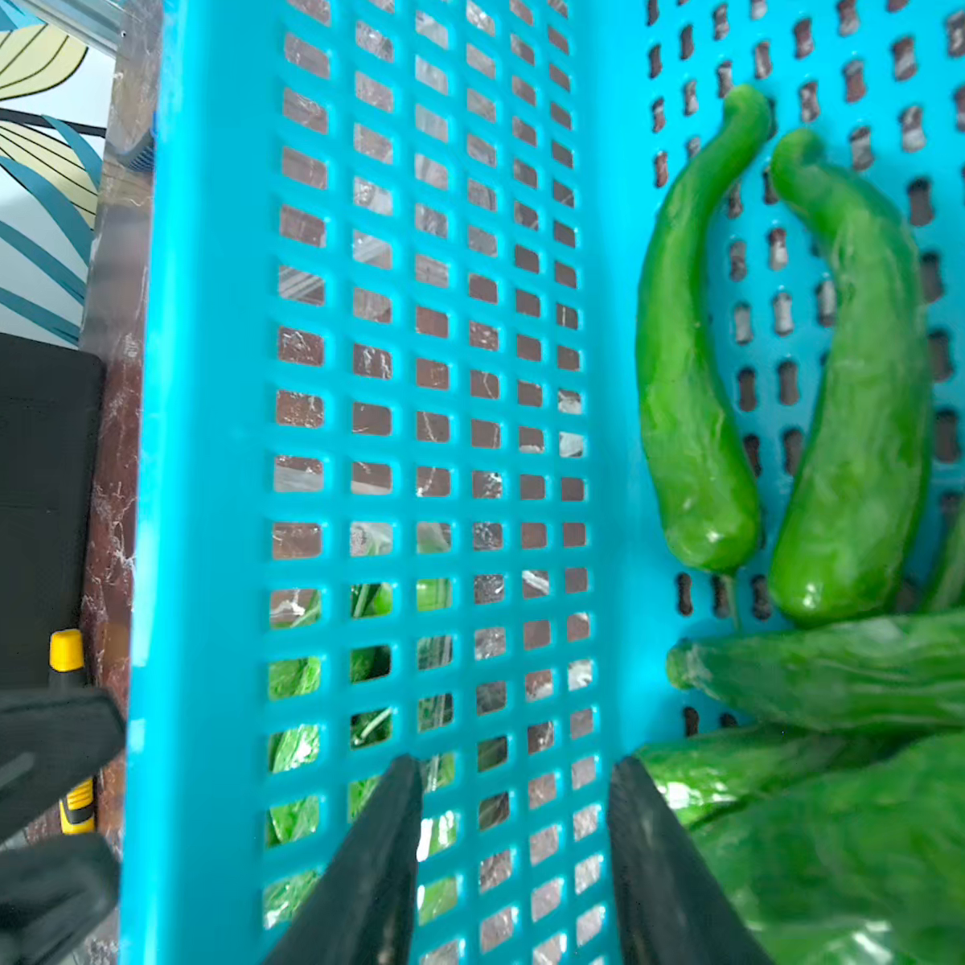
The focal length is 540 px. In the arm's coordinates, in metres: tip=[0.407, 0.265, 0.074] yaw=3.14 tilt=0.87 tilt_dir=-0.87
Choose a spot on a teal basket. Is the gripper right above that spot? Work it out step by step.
Teal basket: pixel (403, 416)
Going straight down, the gripper lands at: (664, 707)
Gap right in the picture ≈ -0.030 m
Gap up in the picture ≈ 0.066 m
Picture right, in the arm's axes = (cos(yaw), sin(yaw)) = (cos(3.14), sin(3.14)) = (-1.000, 0.002)
Picture up, in the arm's axes = (-sin(yaw), cos(yaw)) = (-0.002, -1.000)
Move = gap right × picture right + gap up × picture up = -0.030 × (-1.000, 0.002) + 0.066 × (-0.002, -1.000) = (0.030, -0.066) m
New position = tip + move = (0.407, 0.265) + (0.030, -0.066) = (0.437, 0.199) m
Length of the move = √(0.030² + (-0.066)²) = 0.072 m
Lined up (within 0.02 m)? 0.072 ≥ 0.02, so no
